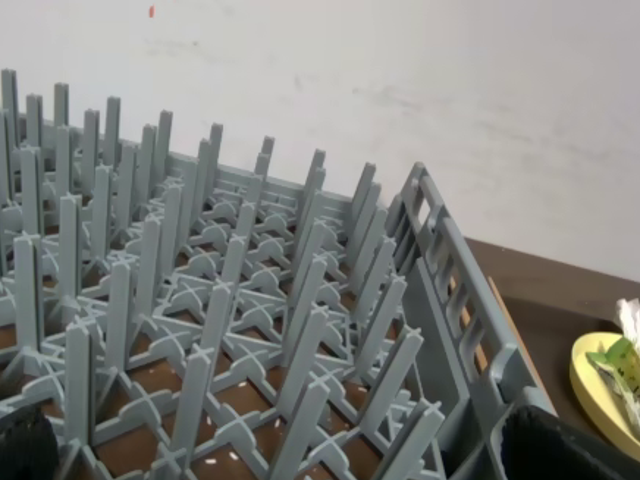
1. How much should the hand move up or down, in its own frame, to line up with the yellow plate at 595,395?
down by 19.1 cm
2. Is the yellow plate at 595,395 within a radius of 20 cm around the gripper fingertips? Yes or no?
no
